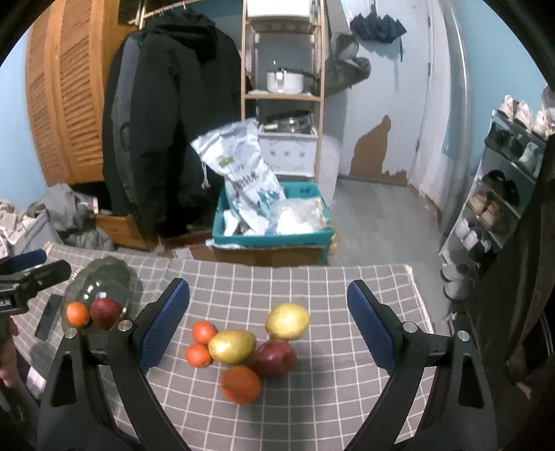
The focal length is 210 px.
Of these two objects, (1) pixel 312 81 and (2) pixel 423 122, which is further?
(2) pixel 423 122

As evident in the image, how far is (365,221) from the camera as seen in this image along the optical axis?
4.065 ft

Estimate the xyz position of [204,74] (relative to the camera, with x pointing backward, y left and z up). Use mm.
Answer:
(-601, 227, 537)

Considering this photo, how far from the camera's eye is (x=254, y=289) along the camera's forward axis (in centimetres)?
43.4

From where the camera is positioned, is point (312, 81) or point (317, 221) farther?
point (312, 81)

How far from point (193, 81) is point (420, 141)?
171.9 cm

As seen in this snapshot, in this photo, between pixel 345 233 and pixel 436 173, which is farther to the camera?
pixel 436 173

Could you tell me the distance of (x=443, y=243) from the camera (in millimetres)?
1046

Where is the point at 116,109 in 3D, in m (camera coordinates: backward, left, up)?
(-0.494, 0.502, 0.381)

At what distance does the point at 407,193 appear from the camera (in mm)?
1523

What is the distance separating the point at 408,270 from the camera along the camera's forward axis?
434 millimetres

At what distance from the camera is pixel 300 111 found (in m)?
0.856

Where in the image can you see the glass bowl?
[99, 288]

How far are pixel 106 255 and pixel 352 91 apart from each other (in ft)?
5.450

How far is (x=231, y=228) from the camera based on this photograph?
0.665 m

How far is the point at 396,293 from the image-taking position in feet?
1.294

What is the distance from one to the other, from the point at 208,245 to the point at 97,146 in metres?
0.658

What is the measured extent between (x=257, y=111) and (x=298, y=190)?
0.468m
